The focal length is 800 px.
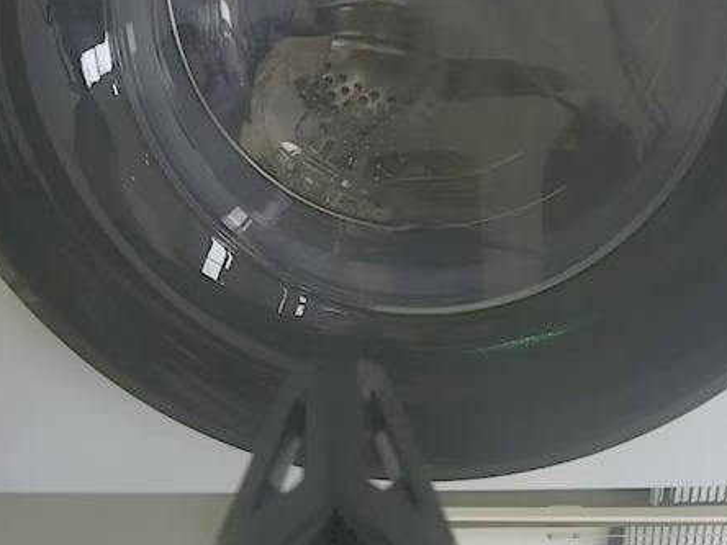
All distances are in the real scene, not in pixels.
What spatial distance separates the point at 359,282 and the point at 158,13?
0.582 feet

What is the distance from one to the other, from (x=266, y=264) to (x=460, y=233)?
0.11 meters

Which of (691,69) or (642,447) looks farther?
(642,447)

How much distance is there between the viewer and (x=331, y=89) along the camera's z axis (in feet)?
1.38

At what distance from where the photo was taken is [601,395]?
41.3 centimetres

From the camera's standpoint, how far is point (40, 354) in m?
0.50

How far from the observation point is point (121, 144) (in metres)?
0.41

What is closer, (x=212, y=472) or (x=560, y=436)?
(x=560, y=436)

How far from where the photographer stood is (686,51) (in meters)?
0.38

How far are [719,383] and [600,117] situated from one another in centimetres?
14.8

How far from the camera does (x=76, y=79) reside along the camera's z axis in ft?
1.27

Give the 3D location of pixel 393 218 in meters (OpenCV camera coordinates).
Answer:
(0.018, -0.029, 0.446)

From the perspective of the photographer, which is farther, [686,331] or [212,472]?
[212,472]

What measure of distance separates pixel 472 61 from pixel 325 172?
98 millimetres

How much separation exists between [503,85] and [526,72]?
13 mm

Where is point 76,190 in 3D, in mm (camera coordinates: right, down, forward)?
(-145, -41, 405)

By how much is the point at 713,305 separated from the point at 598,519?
57.92 inches

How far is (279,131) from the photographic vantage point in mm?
432

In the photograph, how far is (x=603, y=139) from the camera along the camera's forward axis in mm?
409

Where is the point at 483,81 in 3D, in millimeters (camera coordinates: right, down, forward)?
(62, -97, 410)

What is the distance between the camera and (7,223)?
410mm
